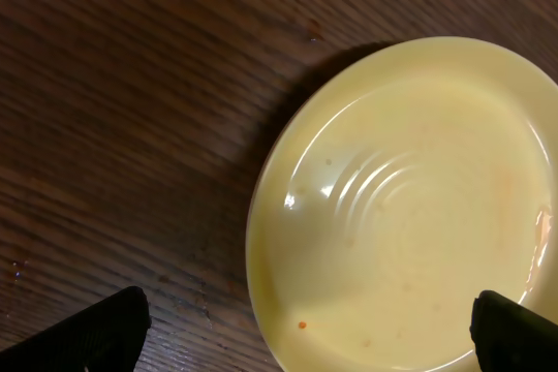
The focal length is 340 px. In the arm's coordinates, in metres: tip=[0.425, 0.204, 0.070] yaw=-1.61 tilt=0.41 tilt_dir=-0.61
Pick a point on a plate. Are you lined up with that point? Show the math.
Plate: pixel (423, 207)
Going straight down, the gripper lands at: (276, 243)
Error right in the image ≈ 0.076 m
Error up in the image ≈ 0.015 m
Image right, in the arm's axes = (cos(yaw), sin(yaw)) = (cos(-1.61), sin(-1.61)) = (-0.039, -0.999)
Image up, in the arm's axes = (-sin(yaw), cos(yaw)) = (0.999, -0.039)
Move = error right · image right + error up · image up = 0.076 · (-0.039, -0.999) + 0.015 · (0.999, -0.039) = (0.012, -0.077) m
Target = tip + move = (0.425, 0.204) + (0.012, -0.077) = (0.437, 0.127) m
Length of the move = √(0.012² + (-0.077)²) = 0.078 m
Lined up (within 0.02 m)? 0.078 ≥ 0.02, so no
